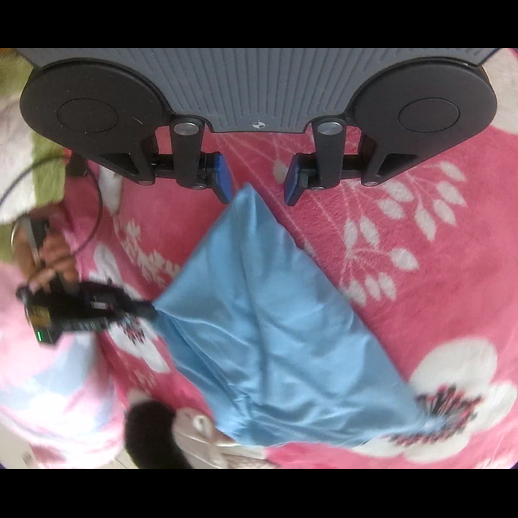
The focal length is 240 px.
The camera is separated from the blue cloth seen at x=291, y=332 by 7 inches.
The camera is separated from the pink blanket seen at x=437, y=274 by 5 inches.
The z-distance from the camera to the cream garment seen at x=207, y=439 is 14 inches.
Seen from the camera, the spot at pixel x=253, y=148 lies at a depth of 7 inches.
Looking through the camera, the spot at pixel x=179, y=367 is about 10 inches away.
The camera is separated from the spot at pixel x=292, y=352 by 8 inches.
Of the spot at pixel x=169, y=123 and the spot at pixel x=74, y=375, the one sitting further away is the spot at pixel x=74, y=375.
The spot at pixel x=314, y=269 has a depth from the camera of 7 inches.
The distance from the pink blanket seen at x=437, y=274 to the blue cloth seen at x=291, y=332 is 5 inches.
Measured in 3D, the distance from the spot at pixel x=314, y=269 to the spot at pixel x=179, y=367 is 8 inches.
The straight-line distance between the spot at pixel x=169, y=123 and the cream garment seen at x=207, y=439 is 20 inches.
